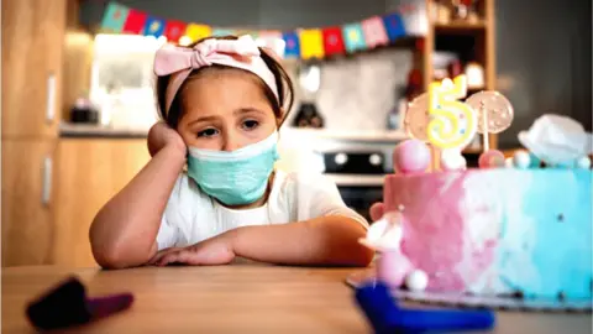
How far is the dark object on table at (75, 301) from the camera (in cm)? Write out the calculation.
Edges: (30, 323), (129, 292)
True size ≈ 7.1 cm
Size in the image = √((129 - 30)² + (323 - 292)²) = 104 px
Focal length ≈ 570 px
Depth = focal length × true size / size in the image = 570 × 7.1 / 104 = 38.9 cm
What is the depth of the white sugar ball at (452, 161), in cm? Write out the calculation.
Edges: (441, 162), (466, 162)
True size ≈ 2.7 cm
Size in the image = 466 - 441 = 25 px
Depth = focal length × true size / size in the image = 570 × 2.7 / 25 = 61.6 cm
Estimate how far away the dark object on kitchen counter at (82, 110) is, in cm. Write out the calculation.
Edges: (69, 112), (98, 112)
True size ≈ 15.2 cm
Size in the image = 98 - 69 = 29 px
Depth = focal length × true size / size in the image = 570 × 15.2 / 29 = 298.8 cm
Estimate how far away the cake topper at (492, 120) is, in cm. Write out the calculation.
Edges: (469, 96), (489, 149)
True size ≈ 7.4 cm
Size in the image = √((489 - 469)² + (149 - 96)²) = 57 px
Depth = focal length × true size / size in the image = 570 × 7.4 / 57 = 74.0 cm
